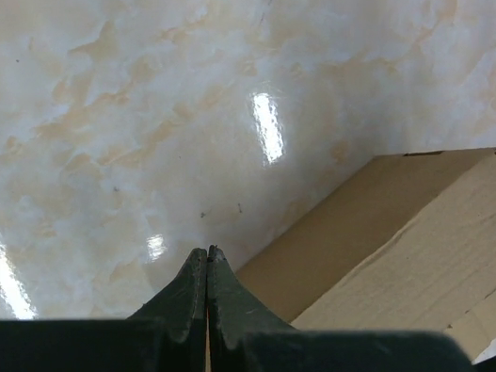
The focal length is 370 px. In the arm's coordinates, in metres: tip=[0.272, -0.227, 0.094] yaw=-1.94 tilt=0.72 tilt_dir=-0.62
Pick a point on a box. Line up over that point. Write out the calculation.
Box: at (398, 251)
Where the gripper would land: (181, 220)
Offset right in the picture ≈ 0.079 m
Offset up in the picture ≈ 0.001 m
Picture right, in the arm's axes = (cos(yaw), sin(yaw)) = (cos(-1.94), sin(-1.94)) = (-0.361, -0.933)
Picture up, in the arm's axes = (-sin(yaw), cos(yaw)) = (0.933, -0.361)
Move = offset right × picture right + offset up × picture up = 0.079 × (-0.361, -0.933) + 0.001 × (0.933, -0.361) = (-0.028, -0.074) m
Goal = tip + move = (0.272, -0.227) + (-0.028, -0.074) = (0.244, -0.301) m
Distance to move = √((-0.028)² + (-0.074)²) = 0.079 m
Already lined up (within 0.02 m)? 0.079 ≥ 0.02, so no
